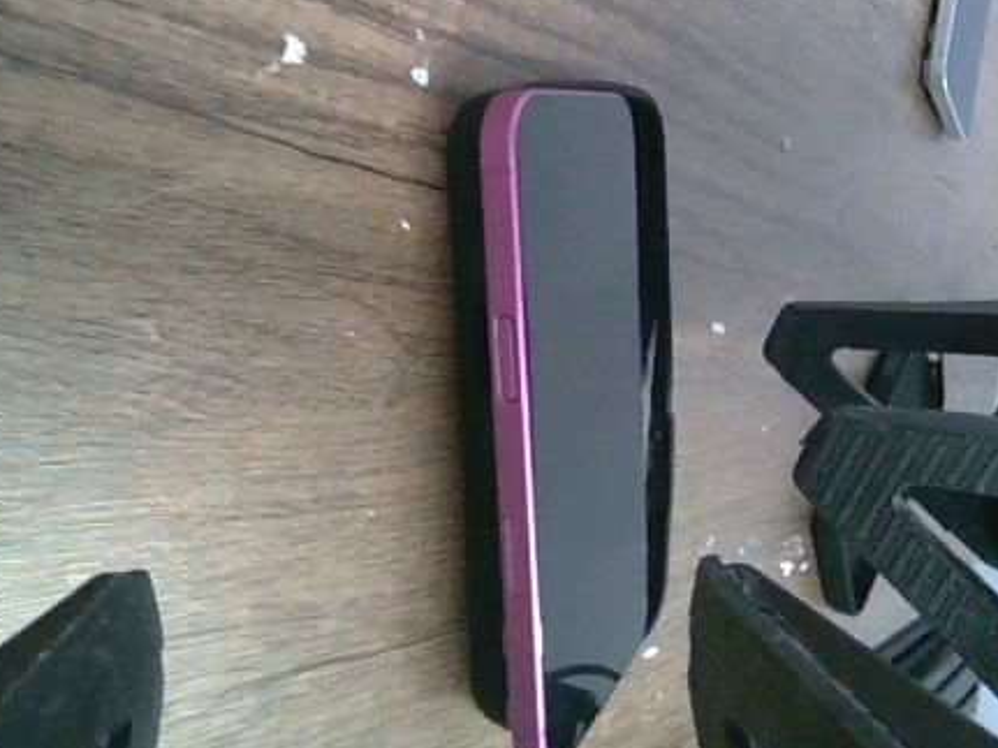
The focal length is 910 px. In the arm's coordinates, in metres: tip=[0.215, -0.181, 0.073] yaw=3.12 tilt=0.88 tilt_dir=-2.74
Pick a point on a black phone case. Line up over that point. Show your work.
Black phone case: pixel (464, 142)
Spot straight below the gripper: (104, 484)
Error right in the picture ≈ 0.079 m
Error up in the picture ≈ 0.054 m
Picture right, in the arm's axes = (cos(yaw), sin(yaw)) = (cos(3.12), sin(3.12)) = (-1.000, 0.022)
Picture up, in the arm's axes = (-sin(yaw), cos(yaw)) = (-0.022, -1.000)
Move = error right * picture right + error up * picture up = 0.079 * (-1.000, 0.022) + 0.054 * (-0.022, -1.000) = (-0.080, -0.052) m
Target = tip + move = (0.215, -0.181) + (-0.080, -0.052) = (0.135, -0.233) m
Length of the move = sqrt((-0.080)^2 + (-0.052)^2) = 0.095 m
Lined up before the move (within 0.02 m)? 0.095 >= 0.02, so no
